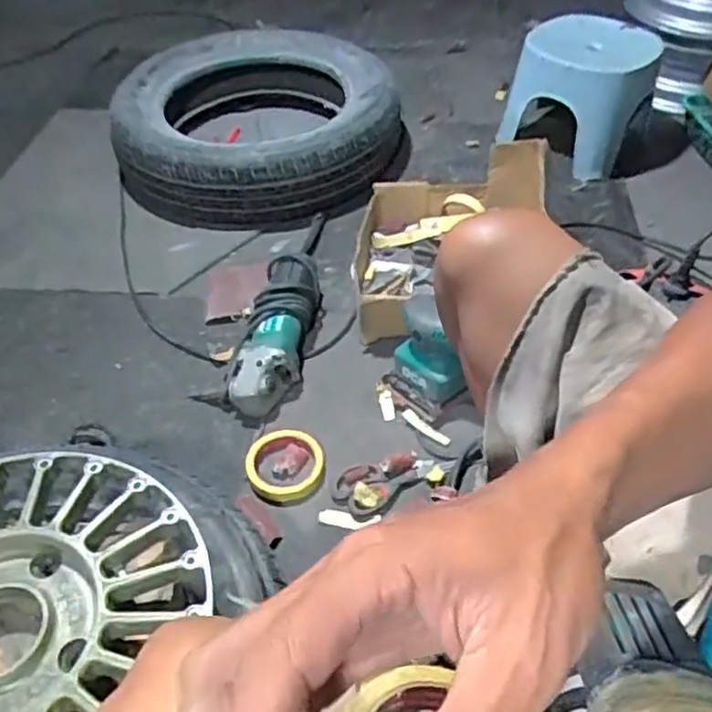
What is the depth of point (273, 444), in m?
0.856
